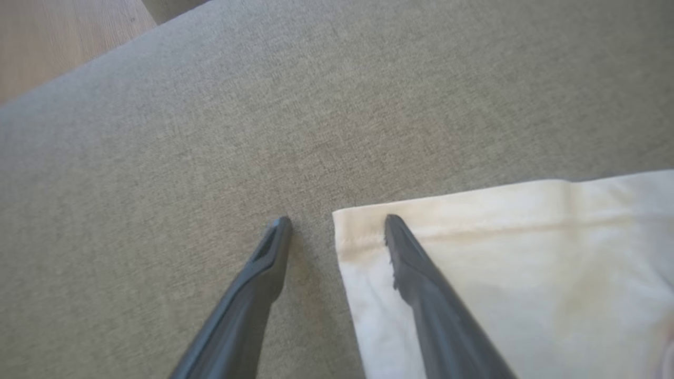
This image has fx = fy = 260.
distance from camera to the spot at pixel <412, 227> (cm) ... 9.7
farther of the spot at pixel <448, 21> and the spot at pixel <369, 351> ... spot at pixel <448, 21>
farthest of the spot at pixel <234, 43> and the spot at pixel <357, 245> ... spot at pixel <234, 43>
